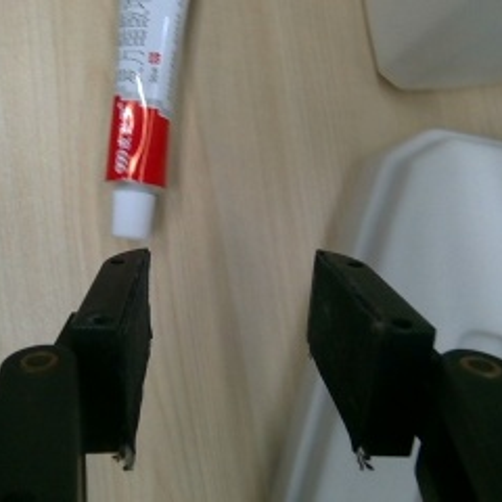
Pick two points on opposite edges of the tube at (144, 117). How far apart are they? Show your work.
Real size: about 2.0 cm
Edge pixels: (111, 115), (169, 120)
Size in pixels = sqrt((169 - 111)^2 + (120 - 115)^2) = 58 px
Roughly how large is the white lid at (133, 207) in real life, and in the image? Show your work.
Real size: about 1.8 cm
Edge pixels: (133, 187), (133, 239)
Size in pixels = 239 - 187 = 52 px
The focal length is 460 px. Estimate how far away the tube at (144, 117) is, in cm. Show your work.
Distance = focal length * real size / size in pixels = 460 * 2.0 / 58 = 15.9 cm
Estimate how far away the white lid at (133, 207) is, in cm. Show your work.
Distance = focal length * real size / size in pixels = 460 * 1.8 / 52 = 15.9 cm
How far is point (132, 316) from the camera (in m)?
0.082
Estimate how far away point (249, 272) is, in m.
0.173
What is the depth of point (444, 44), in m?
0.137
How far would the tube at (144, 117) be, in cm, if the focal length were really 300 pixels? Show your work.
Distance = focal length * real size / size in pixels = 300 * 2.0 / 58 = 10.3 cm
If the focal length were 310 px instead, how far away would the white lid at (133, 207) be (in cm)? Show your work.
Distance = focal length * real size / size in pixels = 310 * 1.8 / 52 = 10.7 cm
